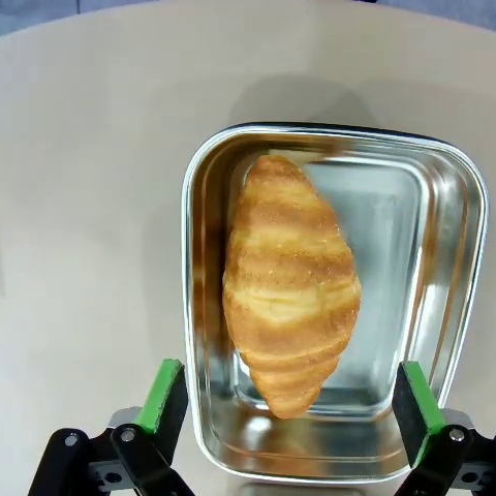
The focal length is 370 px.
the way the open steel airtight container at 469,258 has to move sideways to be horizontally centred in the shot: left.
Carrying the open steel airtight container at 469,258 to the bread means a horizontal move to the left in the frame.
